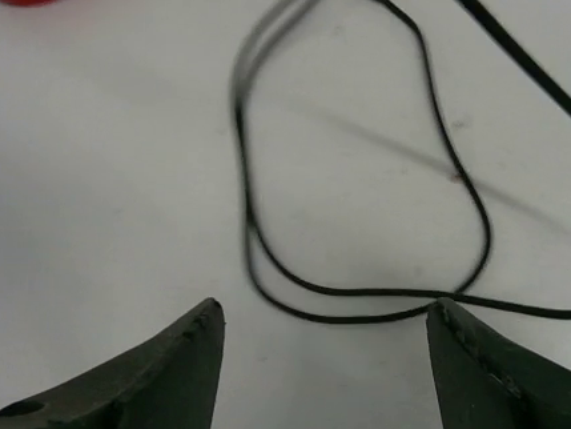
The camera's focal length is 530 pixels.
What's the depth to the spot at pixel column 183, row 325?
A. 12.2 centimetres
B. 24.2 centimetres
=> A
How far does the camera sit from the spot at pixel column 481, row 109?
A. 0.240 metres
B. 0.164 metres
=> A
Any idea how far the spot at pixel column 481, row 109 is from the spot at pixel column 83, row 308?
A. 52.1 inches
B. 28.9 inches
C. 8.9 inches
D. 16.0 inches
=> C
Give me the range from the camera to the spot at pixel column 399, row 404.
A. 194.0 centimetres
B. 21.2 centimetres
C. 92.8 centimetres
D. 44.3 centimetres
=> B
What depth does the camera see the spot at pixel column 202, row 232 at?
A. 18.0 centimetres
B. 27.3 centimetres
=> B
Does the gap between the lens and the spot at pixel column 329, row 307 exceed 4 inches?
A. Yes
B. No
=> A
